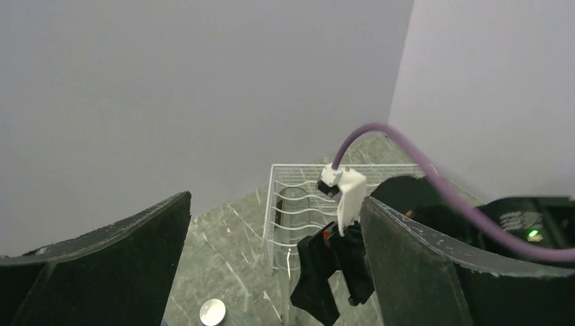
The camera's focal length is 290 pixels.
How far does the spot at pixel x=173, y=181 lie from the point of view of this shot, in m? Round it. 0.69 metres
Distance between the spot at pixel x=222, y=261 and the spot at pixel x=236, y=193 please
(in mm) 204 millimetres
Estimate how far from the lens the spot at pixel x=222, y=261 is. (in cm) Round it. 67 centimetres
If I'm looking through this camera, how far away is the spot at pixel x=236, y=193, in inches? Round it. 32 inches
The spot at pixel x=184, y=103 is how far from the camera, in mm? 597 millimetres
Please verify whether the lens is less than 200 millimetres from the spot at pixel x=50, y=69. no
